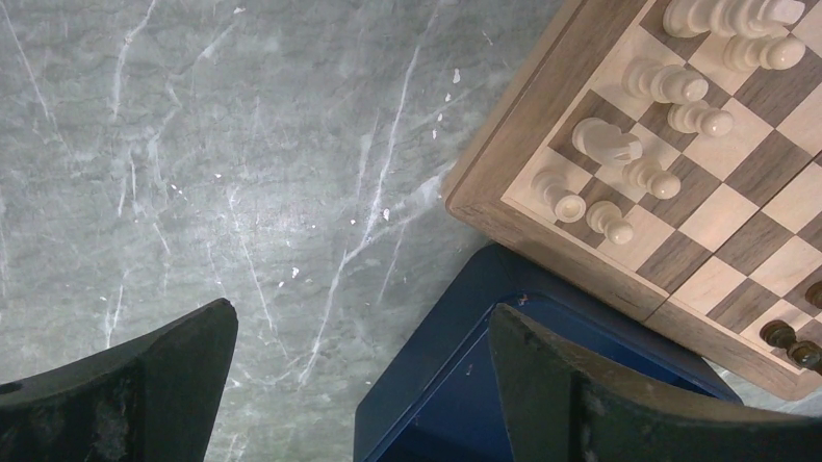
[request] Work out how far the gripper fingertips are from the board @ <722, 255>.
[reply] 21.9 centimetres in a straight line.
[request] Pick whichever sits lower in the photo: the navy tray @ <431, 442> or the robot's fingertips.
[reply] In the photo, the navy tray @ <431, 442> appears lower than the robot's fingertips.
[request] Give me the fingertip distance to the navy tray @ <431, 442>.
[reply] Close to 24.6 centimetres.
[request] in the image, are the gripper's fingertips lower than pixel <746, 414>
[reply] No.
